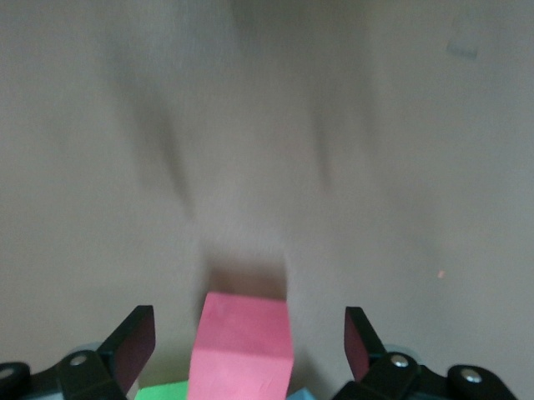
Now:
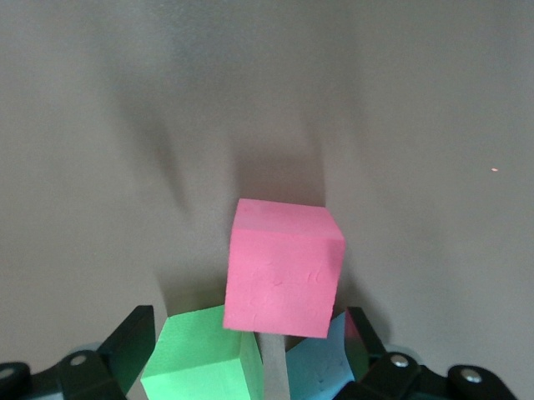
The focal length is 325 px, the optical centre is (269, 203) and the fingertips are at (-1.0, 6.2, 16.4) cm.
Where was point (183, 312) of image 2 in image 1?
[153, 385]
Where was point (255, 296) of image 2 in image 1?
[214, 399]
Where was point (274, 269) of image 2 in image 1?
[230, 381]
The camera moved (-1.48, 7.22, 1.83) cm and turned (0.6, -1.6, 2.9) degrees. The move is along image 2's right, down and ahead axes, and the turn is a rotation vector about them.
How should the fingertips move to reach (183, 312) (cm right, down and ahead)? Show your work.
Match in image 1: (153, 385)
Lens distortion: small
With the camera's turn undone = (153, 385) rotated by (-0.6, 1.6, -2.9) degrees = (172, 393)
Disparity in y = 393 - 312 = 81 px
Pixels from centre = 393 - 203 = 190 px
Depth = (focal length × move down - pixels from centre × move ahead) / disparity = (325 × 7.22 - 190 × 1.83) / 81 = (2346.5 - 347.7) / 81 = 1998.8 / 81 = 24.7 cm
Right of the camera = (x - centre x) × depth / focal length = (183 - 269) × 24.7 / 325 = -6.5 cm
Down from the camera = (y - centre y) × depth / focal length = (312 - 203) × 24.7 / 325 = 8.3 cm
Offset = (right, down, depth) - fingertips = (-6.5, 8.3, 24.7) - (-1.0, 6.2, 16.4) = (-5.5, 2.1, 8.3) cm
Is that point where the fingertips would close? no
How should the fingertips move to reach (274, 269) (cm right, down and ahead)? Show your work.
Match in image 1: (230, 381)
Lens distortion: small
With the camera's turn undone = (230, 381) rotated by (-0.6, 1.6, -2.9) degrees = (248, 387)
Disparity in y = 387 - 269 = 118 px
Pixels from centre = 387 - 203 = 184 px
Depth = (focal length × move down - pixels from centre × move ahead) / disparity = (325 × 7.22 - 184 × 1.83) / 118 = (2346.5 - 336.72) / 118 = 2009.78 / 118 = 17.0 cm
Right of the camera = (x - centre x) × depth / focal length = (274 - 269) × 17.0 / 325 = 0.3 cm
Down from the camera = (y - centre y) × depth / focal length = (269 - 203) × 17.0 / 325 = 3.5 cm
Offset = (right, down, depth) - fingertips = (0.3, 3.5, 17.0) - (-1.0, 6.2, 16.4) = (1.3, -2.7, 0.6) cm
Is that point where the fingertips would close? no
